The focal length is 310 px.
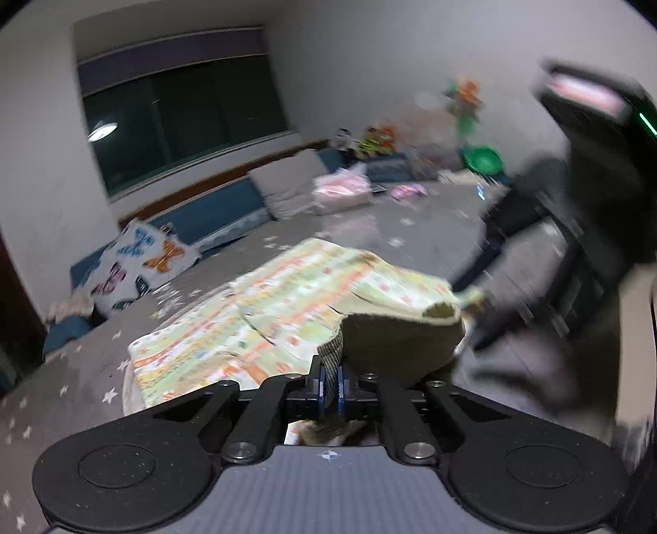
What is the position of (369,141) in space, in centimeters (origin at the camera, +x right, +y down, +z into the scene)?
(33.3, -124.7, 236.7)

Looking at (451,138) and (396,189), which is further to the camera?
(451,138)

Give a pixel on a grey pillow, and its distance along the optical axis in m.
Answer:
(287,185), 2.069 m

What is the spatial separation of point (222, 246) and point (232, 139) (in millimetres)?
1450

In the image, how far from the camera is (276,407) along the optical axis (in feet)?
0.270

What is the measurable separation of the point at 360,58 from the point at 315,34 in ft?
1.906

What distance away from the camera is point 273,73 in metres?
2.698

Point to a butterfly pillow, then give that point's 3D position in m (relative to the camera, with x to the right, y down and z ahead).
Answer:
(139,263), at (-0.983, -0.131, 1.356)

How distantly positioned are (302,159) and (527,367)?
2.242m

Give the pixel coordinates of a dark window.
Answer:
(184, 119)

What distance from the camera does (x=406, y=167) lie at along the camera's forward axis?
83.13 inches

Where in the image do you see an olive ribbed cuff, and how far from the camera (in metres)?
(332, 349), 0.136 metres

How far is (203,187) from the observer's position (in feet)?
7.069

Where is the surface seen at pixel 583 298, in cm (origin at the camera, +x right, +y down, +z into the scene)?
(13.8, 0.5, 12.5)

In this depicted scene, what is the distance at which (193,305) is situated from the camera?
1.432 feet

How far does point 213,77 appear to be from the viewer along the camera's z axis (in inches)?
91.14

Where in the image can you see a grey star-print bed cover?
(82,382)

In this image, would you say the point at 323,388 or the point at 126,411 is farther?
the point at 126,411

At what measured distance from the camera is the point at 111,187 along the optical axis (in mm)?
1992

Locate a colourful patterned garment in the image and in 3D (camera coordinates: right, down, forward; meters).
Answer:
[263,312], at (-0.081, 0.029, 0.360)

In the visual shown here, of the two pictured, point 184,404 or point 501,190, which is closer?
point 184,404

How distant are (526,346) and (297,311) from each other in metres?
0.238

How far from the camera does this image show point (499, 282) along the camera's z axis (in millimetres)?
287
